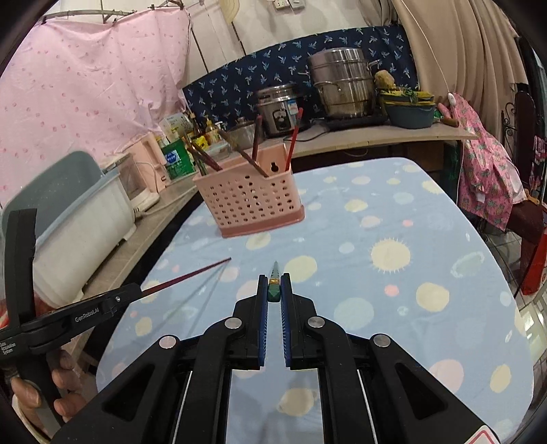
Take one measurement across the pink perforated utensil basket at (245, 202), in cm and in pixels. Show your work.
Actual size ≈ 16.0 cm
Edges: (237, 157), (260, 231)
Size in the image = √((260 − 237)² + (231 − 157)²) = 77 px
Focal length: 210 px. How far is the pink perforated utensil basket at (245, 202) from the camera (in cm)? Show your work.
Distance = focal length × actual size / size in the image = 210 × 16.0 / 77 = 43.6 cm
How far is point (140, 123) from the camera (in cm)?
81.6
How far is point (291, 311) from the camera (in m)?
0.086
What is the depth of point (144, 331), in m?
0.297
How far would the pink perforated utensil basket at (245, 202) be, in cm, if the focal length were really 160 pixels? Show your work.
Distance = focal length × actual size / size in the image = 160 × 16.0 / 77 = 33.2 cm
